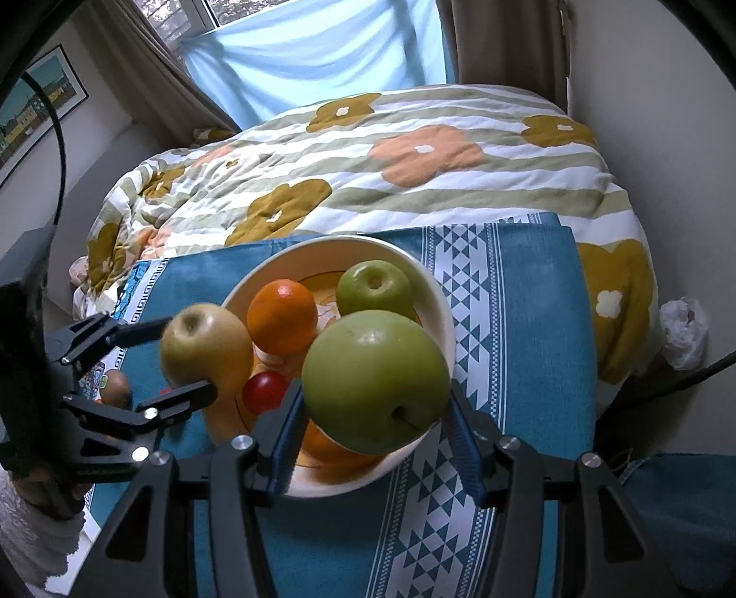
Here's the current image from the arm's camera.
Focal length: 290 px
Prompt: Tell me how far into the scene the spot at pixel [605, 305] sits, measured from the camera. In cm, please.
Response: About 33.9 cm from the camera.

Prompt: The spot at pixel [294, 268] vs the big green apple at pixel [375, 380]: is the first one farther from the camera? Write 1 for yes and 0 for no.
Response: 1

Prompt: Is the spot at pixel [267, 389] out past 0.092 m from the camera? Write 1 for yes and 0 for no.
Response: 1

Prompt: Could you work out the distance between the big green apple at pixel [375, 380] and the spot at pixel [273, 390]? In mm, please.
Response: approx 136 mm

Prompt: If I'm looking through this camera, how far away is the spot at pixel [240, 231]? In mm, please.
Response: 705 mm, roughly.

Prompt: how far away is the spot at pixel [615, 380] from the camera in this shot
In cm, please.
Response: Maybe 33.9 cm.

